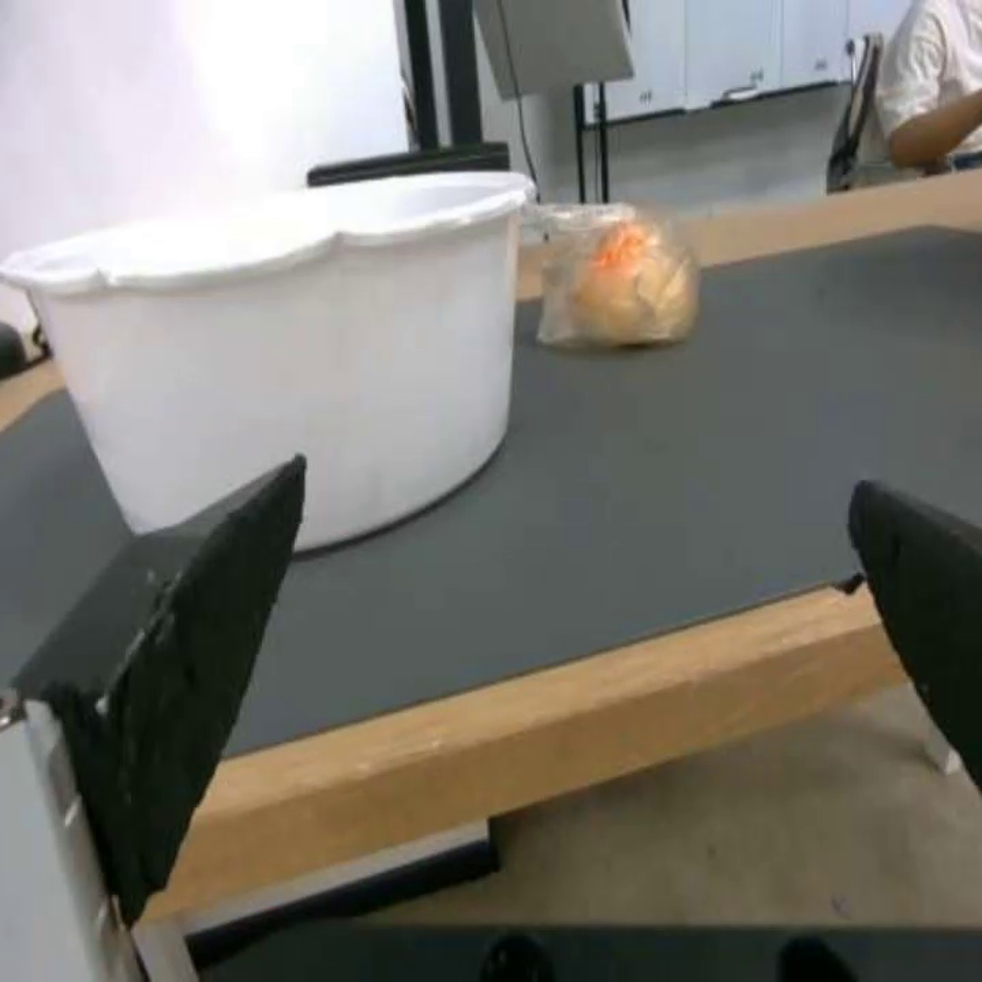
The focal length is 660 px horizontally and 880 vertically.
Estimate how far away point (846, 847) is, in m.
1.079
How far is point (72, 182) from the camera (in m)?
0.695
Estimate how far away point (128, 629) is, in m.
0.083
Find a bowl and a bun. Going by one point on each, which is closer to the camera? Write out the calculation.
Bowl: pixel (277, 349), depth ~ 23.9 cm
Bun: pixel (619, 280), depth ~ 42.2 cm
Depths: 23.9 < 42.2
Answer: bowl
